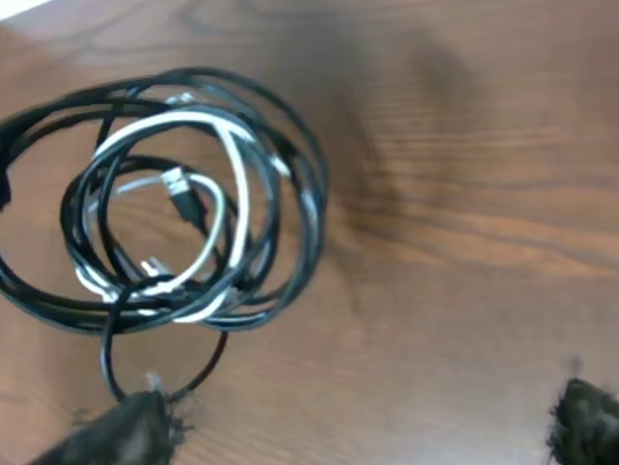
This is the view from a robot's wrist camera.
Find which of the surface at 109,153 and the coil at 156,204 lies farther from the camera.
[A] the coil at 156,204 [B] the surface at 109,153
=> [A] the coil at 156,204
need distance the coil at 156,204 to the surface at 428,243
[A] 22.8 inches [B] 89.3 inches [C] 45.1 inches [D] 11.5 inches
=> [D] 11.5 inches
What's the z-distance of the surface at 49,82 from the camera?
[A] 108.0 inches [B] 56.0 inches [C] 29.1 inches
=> [C] 29.1 inches
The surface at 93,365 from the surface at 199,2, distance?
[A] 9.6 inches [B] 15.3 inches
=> [B] 15.3 inches
